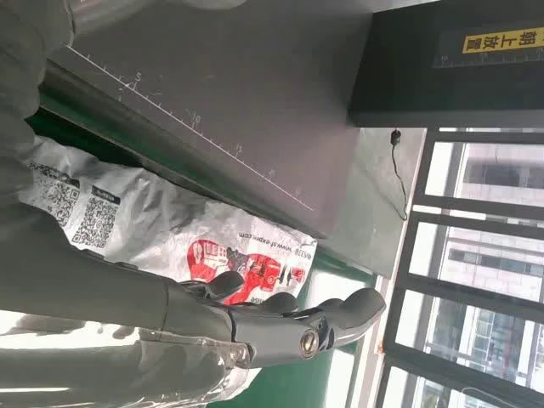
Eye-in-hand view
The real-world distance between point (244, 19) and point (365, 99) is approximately 20.6 centimetres.
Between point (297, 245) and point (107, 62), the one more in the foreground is point (107, 62).
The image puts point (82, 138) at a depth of 27.1 centimetres.
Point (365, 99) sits 45.7 centimetres from the camera.
